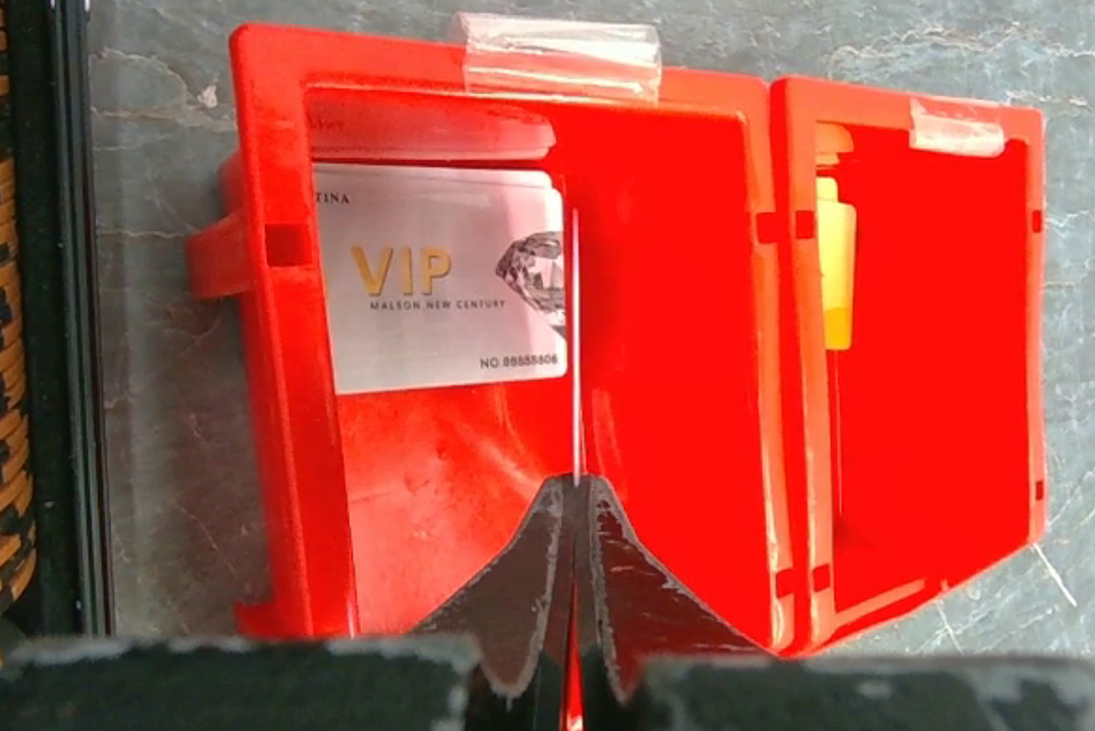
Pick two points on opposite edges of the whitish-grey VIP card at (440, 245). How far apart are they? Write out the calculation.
Physical span ≈ 5.7 cm
Edge pixels: (438, 169), (445, 385)
Span in pixels = √((445 − 438)² + (385 − 169)²) = 216 px
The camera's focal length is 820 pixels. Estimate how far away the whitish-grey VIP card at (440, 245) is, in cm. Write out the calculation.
Distance from the camera = focal length × physical span ÷ span in pixels = 820 × 5.7 ÷ 216 = 21.6 cm
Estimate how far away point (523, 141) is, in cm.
19.3
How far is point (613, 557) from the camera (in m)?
0.103
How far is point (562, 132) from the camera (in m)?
0.186
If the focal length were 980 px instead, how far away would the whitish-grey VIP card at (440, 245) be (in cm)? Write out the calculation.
Distance from the camera = focal length × physical span ÷ span in pixels = 980 × 5.7 ÷ 216 = 25.9 cm
